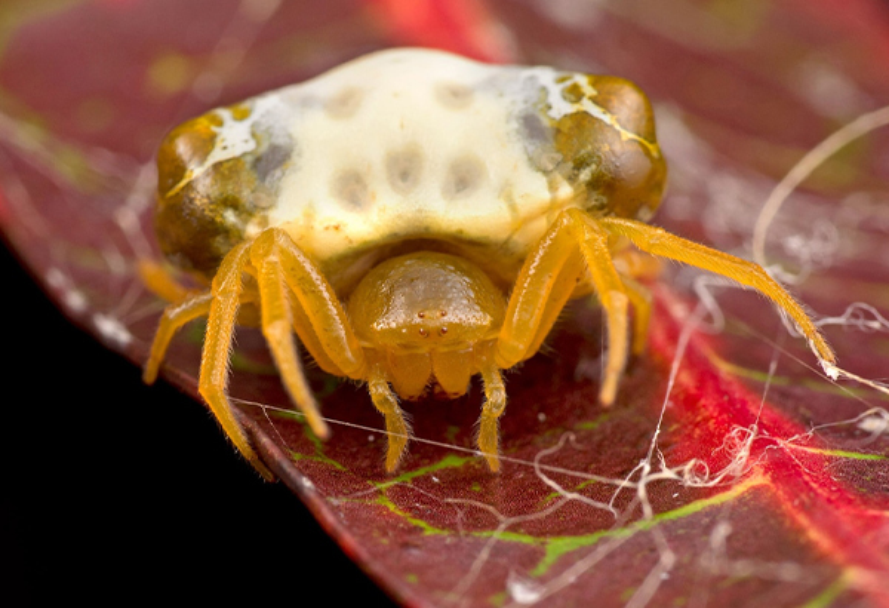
[request] How wide is the spider near (415, 227), so I know how far to open the claw in inches?
[reply] 0.3 inches.
[request] How far back from the lens is the spider near (415, 227) in inches?
[reply] 1.0 inches.
